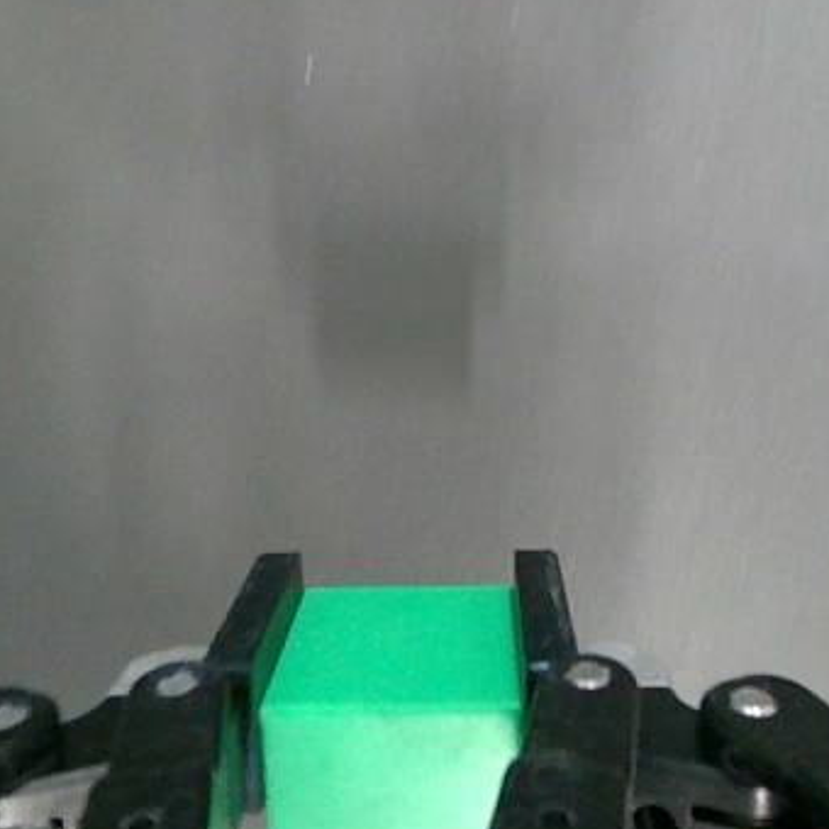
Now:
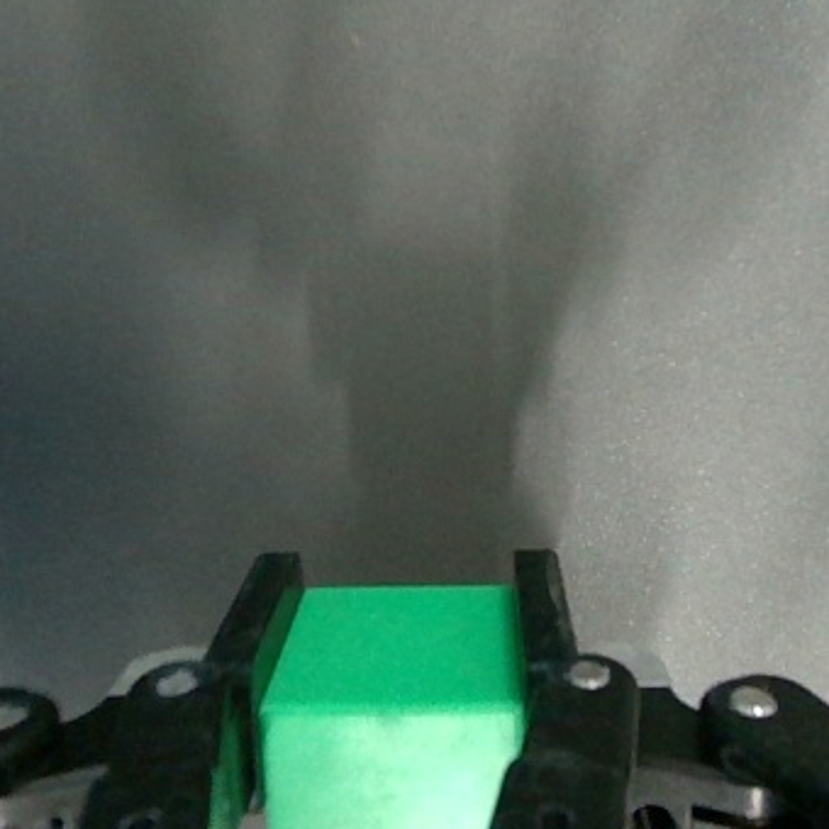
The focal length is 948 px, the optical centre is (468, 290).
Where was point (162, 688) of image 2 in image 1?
on the gripper
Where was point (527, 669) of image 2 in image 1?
on the gripper
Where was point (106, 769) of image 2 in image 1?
on the gripper
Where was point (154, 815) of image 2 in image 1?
on the gripper
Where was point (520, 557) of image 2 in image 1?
on the gripper
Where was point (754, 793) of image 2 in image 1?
on the gripper
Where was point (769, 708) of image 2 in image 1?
on the gripper
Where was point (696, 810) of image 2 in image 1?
on the gripper
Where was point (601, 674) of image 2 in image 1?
on the gripper
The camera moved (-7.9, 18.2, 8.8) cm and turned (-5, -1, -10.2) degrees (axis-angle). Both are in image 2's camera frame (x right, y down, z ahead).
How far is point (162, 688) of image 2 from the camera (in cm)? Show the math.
In image 1: it moves with the camera, so can't triangulate
Estimated depth ≈ 11.7 cm
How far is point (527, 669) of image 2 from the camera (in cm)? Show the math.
In image 1: it moves with the camera, so can't triangulate
Estimated depth ≈ 12.4 cm
